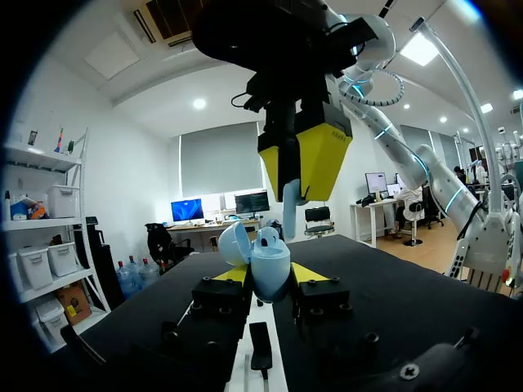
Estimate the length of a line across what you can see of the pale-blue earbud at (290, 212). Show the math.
Actual size ≈ 3.2 cm
Opposite edges: (289, 239), (292, 181)
Apparent size = √((292 − 289)² + (239 − 181)²) = 58 px
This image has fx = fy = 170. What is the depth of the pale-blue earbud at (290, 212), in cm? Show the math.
Distance = focal length × actual size / apparent size = 170 × 3.2 / 58 = 9.4 cm
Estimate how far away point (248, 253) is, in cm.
10.2
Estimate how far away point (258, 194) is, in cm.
256.0
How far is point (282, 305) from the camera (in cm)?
26.5
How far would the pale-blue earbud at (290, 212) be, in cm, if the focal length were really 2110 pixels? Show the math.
Distance = focal length × actual size / apparent size = 2110 × 3.2 / 58 = 116.4 cm
